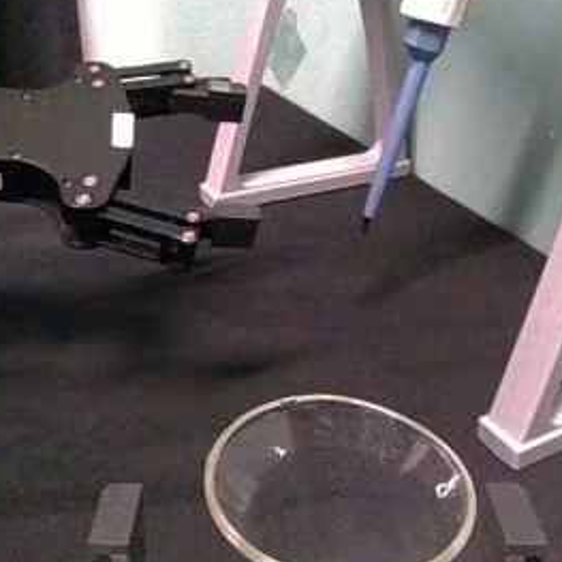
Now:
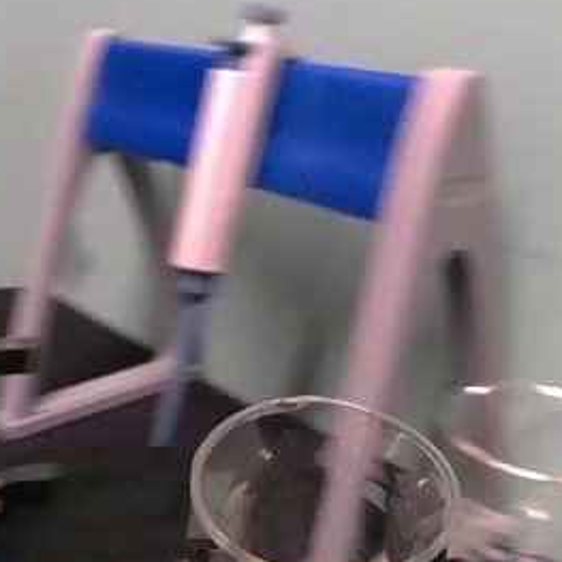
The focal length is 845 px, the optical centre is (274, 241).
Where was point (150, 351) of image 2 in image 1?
[361, 143]
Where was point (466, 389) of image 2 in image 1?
out of view
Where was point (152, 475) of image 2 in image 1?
[358, 258]
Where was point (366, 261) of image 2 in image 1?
out of view
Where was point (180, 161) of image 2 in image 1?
out of view
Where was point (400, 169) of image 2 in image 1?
out of view
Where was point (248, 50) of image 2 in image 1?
out of view
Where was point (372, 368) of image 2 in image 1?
out of view
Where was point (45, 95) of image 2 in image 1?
out of view
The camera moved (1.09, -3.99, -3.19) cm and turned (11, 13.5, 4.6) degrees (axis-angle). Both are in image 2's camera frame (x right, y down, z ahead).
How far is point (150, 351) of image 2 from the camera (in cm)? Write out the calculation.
Match in image 1: (361, 143)
Lens distortion: small
With the camera's turn undone = (361, 143) rotated by (-11, -13.5, -4.6) degrees = (159, 308)
Shift in y = 308 − 351 = -43 px
Pixels from centre = 308 − 241 = 67 px
Depth = (focal length × move down − pixels from centre × move ahead) / shift = (845 × (-3.99) − 67 × (-3.19)) / (-43) = (-3371.55 − (-213.73)) / (-43) = -3157.82 / (-43) = 73.4 cm
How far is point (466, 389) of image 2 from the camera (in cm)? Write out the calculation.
Match in image 1: out of view, so can't triangulate
Depth by eye ≈ 42.3 cm
